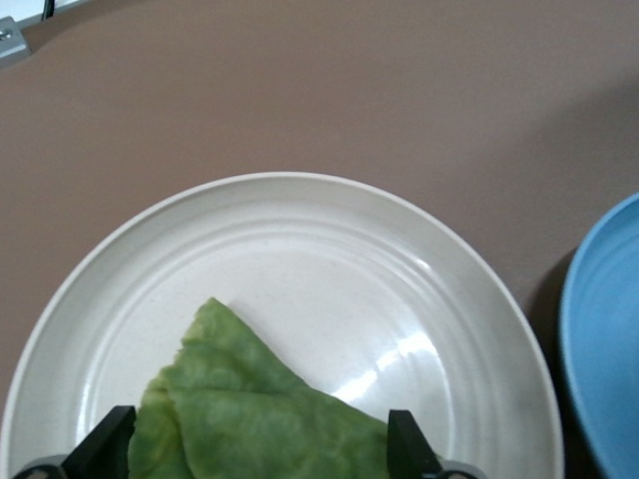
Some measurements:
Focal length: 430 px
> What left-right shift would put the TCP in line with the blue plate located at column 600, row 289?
0.144 meters to the right
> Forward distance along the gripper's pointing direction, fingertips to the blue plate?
Approx. 0.023 meters
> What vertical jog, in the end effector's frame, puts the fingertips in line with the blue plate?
0.052 meters up
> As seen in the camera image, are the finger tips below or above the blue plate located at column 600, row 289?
Below
